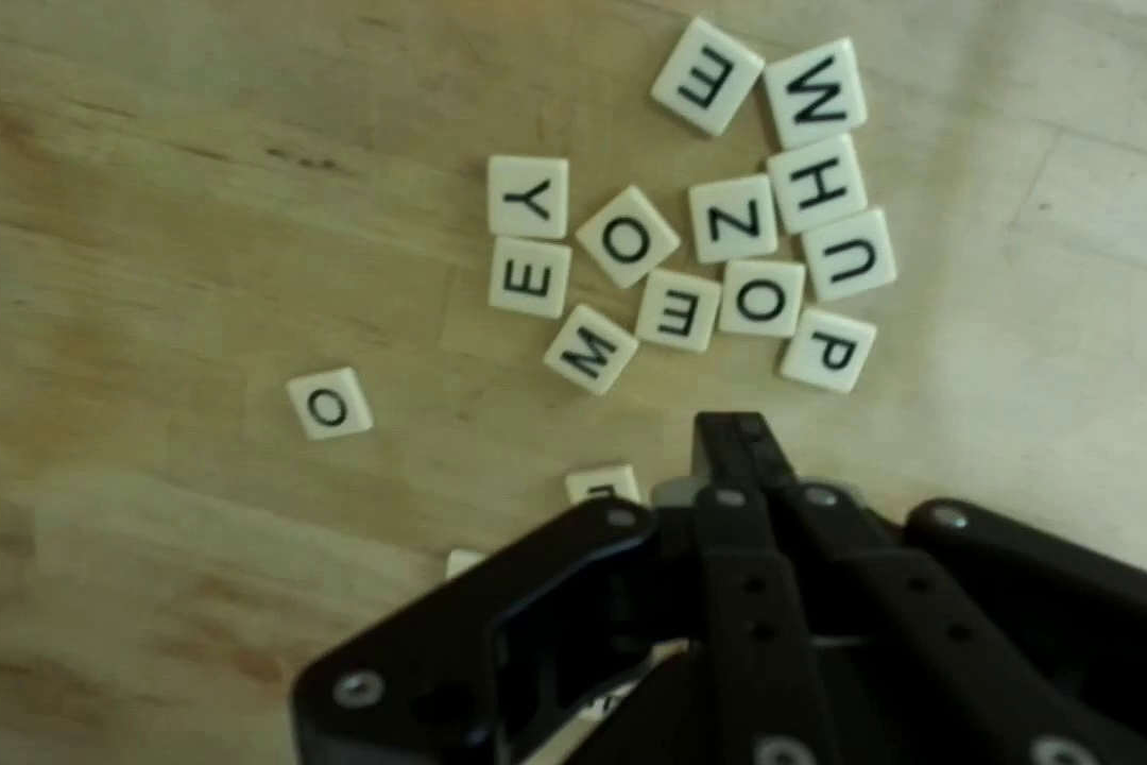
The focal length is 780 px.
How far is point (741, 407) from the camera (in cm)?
20.6
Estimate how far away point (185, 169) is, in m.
0.195
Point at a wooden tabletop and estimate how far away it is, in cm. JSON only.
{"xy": [132, 277], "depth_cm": 20.9}
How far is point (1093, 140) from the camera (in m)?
0.171
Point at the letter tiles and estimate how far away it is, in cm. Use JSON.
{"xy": [729, 220], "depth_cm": 18.2}
